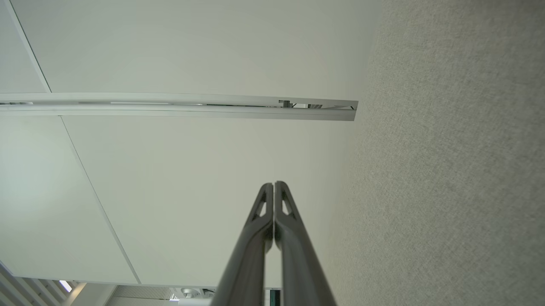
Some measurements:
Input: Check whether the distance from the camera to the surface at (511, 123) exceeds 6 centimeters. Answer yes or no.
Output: yes
